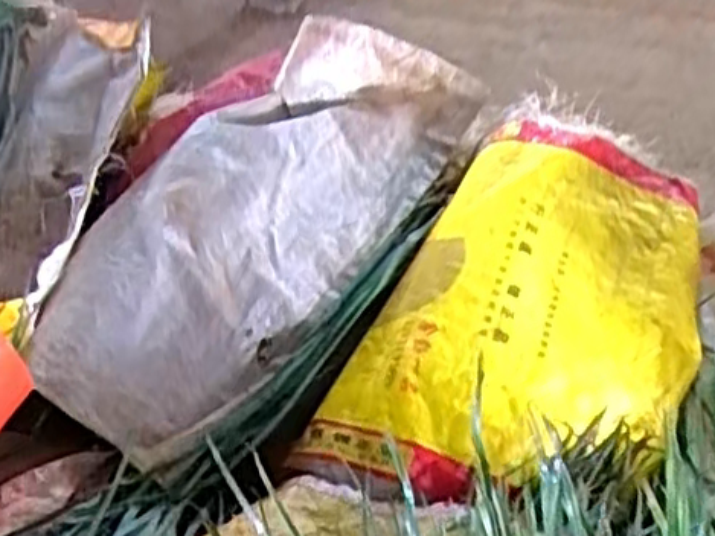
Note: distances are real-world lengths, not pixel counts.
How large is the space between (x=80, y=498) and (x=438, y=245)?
402 mm

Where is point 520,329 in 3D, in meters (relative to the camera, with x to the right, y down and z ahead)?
(0.142, 0.054, 0.823)

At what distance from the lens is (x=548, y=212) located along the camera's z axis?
0.917 m

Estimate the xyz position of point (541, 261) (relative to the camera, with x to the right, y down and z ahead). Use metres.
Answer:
(0.171, -0.006, 0.878)

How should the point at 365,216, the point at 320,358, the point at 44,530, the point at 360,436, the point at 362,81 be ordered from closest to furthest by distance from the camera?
the point at 44,530, the point at 360,436, the point at 320,358, the point at 365,216, the point at 362,81

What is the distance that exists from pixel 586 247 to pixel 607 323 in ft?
0.318

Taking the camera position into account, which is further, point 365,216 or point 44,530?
point 365,216

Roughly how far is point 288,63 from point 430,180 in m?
0.249

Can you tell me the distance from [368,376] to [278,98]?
0.417m

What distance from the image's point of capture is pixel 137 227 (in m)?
0.856

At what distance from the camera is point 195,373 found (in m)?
0.782

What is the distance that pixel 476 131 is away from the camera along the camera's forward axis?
1.100 m

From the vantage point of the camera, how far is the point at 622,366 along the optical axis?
815mm

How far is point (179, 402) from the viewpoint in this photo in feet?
2.532

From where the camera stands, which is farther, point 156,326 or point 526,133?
point 526,133

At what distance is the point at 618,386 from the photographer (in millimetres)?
809

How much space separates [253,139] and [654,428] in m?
0.479

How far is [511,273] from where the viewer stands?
0.862 metres

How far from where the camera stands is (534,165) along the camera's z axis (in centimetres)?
95.6

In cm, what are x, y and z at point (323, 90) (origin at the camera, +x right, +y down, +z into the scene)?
(-4.0, -21.1, 111.7)

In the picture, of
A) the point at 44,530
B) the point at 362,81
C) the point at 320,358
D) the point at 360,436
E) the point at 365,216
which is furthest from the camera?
the point at 362,81

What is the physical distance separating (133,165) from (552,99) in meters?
0.509

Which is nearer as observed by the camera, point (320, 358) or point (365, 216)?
point (320, 358)
